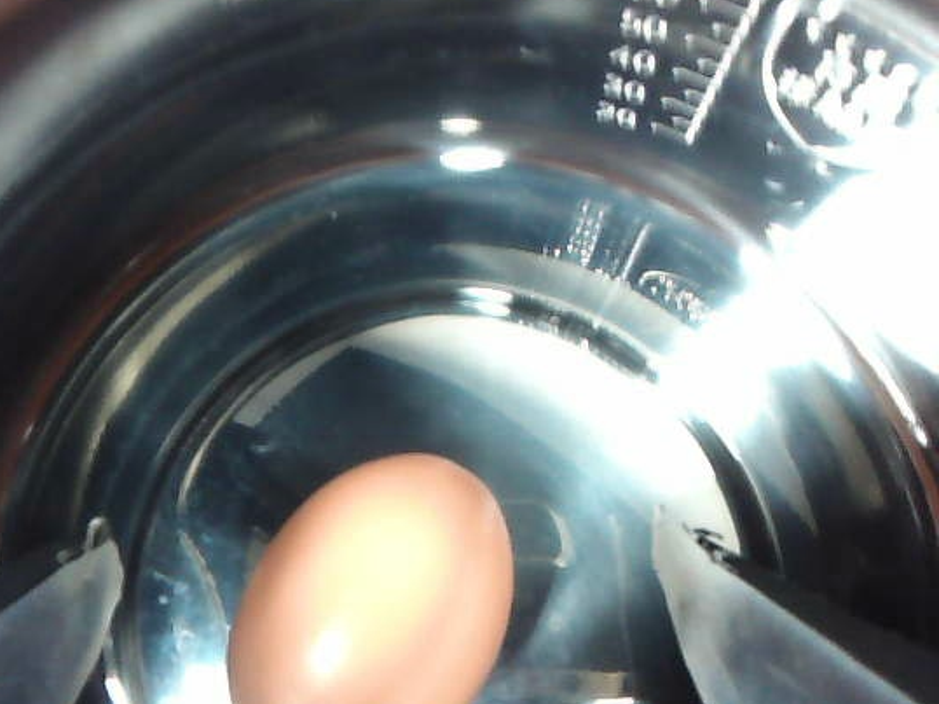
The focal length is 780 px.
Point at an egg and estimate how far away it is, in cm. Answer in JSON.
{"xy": [372, 622], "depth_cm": 11.6}
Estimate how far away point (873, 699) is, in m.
0.085
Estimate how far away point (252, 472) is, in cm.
17.9
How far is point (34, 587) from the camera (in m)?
0.103
